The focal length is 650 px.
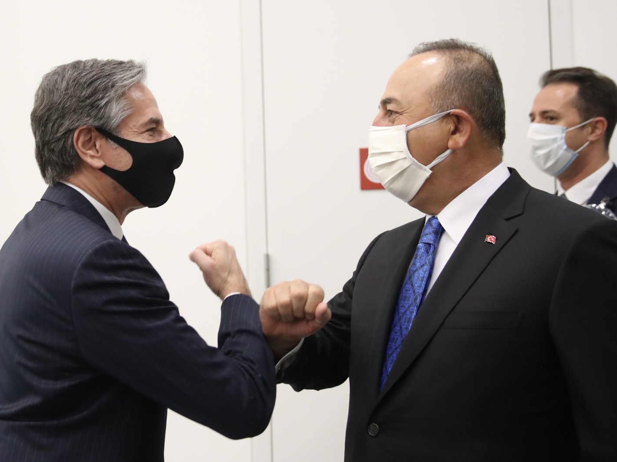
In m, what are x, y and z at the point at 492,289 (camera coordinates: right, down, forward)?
(0.37, 0.12, 1.32)

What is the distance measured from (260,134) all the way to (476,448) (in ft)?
6.30

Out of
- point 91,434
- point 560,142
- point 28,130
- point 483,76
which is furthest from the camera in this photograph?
point 28,130

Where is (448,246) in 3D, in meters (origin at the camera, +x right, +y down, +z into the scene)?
(0.32, 0.03, 1.49)

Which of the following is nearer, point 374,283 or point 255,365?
point 255,365

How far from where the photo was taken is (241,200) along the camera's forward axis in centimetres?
294

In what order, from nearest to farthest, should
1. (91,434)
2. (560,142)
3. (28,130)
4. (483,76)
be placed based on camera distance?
(91,434) → (483,76) → (560,142) → (28,130)

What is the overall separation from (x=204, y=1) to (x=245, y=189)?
0.89 m

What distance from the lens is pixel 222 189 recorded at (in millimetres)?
2956

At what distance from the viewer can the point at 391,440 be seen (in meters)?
1.37

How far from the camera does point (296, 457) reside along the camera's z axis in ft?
9.51

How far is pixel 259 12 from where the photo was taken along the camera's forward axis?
290cm

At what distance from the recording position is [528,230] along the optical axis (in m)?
1.35

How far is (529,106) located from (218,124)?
4.43 feet

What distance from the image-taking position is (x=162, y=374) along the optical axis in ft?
4.00

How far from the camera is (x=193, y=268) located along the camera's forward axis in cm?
300

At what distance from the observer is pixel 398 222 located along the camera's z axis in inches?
110

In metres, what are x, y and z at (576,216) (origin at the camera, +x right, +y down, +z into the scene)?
(0.54, -0.03, 1.31)

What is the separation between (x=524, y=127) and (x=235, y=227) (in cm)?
132

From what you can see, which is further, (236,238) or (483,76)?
(236,238)

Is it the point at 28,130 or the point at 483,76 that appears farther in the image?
the point at 28,130

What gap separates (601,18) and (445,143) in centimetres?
154

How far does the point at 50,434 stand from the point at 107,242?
1.24ft
